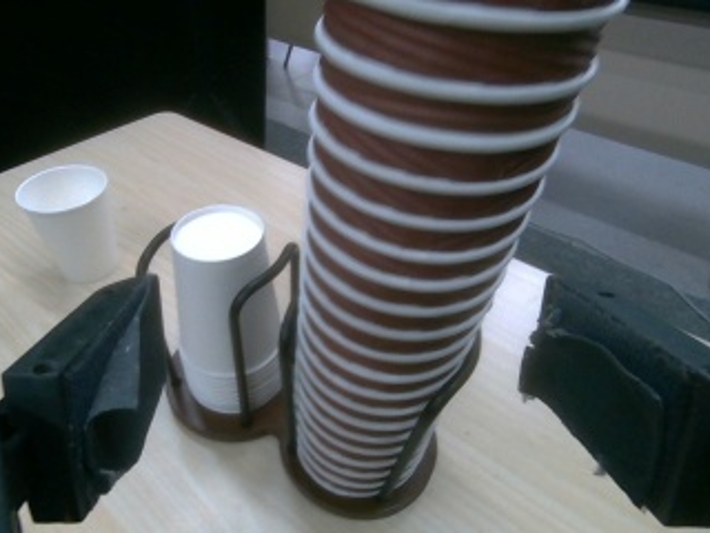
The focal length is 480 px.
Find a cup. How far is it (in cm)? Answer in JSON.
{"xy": [63, 194], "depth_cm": 44.7}
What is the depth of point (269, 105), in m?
2.45
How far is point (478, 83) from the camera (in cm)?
12.6
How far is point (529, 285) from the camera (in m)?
0.46
